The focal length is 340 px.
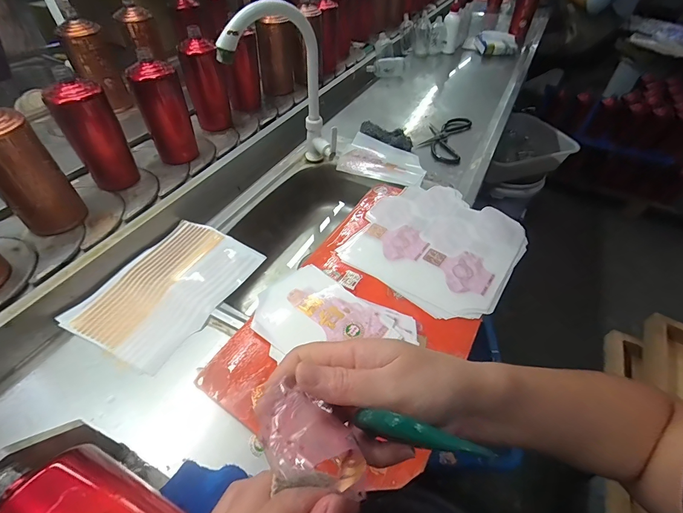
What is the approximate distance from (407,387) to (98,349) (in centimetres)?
44.1

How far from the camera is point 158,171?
660 mm

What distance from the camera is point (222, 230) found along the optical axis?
0.59 meters

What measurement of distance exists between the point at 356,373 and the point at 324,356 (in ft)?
0.09

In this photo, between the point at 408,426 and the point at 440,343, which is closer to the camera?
the point at 408,426

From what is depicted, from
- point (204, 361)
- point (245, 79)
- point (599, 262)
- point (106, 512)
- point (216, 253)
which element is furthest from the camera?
point (599, 262)

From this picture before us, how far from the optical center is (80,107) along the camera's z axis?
1.700ft

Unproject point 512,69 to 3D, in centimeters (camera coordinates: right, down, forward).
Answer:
(54.9, -59.9, 108.7)

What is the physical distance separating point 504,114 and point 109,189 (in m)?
0.89

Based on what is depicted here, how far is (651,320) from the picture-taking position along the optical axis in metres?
0.71

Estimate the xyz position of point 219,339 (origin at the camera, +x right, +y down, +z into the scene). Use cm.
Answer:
(-16.6, 11.2, 45.7)

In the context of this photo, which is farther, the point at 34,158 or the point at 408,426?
the point at 34,158

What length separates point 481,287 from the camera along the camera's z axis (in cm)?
49.9

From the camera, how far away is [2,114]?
44.2 centimetres

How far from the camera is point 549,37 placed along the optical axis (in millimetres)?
1463

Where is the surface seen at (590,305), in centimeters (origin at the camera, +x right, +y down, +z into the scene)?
(107.4, 21.3, 146.0)

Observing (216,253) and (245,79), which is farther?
(245,79)

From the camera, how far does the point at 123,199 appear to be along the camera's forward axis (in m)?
0.60

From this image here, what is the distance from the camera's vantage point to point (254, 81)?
80.1 centimetres

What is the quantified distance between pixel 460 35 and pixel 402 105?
41.4 centimetres

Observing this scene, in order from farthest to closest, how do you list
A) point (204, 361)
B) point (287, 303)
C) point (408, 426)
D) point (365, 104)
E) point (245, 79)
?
point (365, 104), point (245, 79), point (287, 303), point (204, 361), point (408, 426)

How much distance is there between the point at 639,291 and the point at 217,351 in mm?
1489

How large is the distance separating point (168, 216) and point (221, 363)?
301mm
